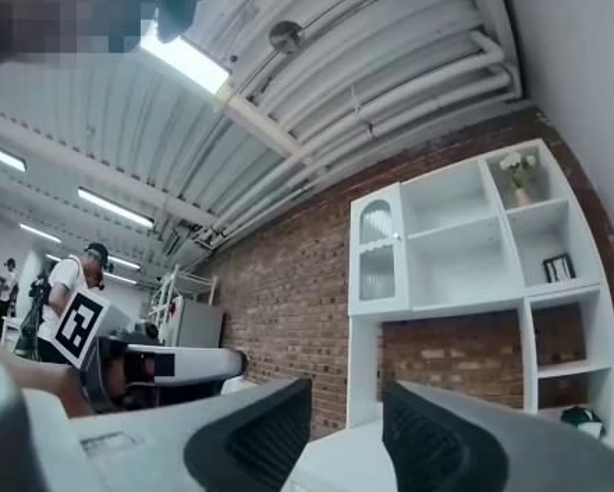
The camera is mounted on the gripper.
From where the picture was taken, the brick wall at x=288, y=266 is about 2.003 metres away.
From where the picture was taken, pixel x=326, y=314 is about 1.455 metres away.
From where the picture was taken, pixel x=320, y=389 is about 1.224 metres away.
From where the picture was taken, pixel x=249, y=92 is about 1.674 metres away.
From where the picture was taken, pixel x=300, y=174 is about 1.950 metres away.
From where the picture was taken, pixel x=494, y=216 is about 0.623 metres away.
